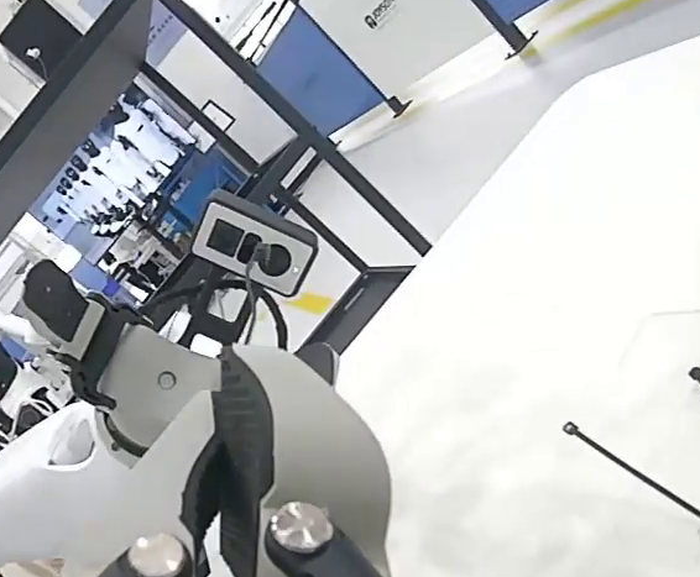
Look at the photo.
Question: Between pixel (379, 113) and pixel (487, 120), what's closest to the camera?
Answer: It looks like pixel (487, 120) is nearer.

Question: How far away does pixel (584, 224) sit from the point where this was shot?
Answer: I'd estimate 17.8 inches.

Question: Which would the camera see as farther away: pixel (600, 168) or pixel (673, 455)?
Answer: Pixel (600, 168) is more distant.

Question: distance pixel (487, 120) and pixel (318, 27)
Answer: About 46.9 inches.

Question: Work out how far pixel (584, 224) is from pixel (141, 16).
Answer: The distance is about 29.5 inches.

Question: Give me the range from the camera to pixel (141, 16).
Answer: Roughly 35.5 inches from the viewpoint.

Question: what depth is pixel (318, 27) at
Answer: Roughly 119.4 inches.

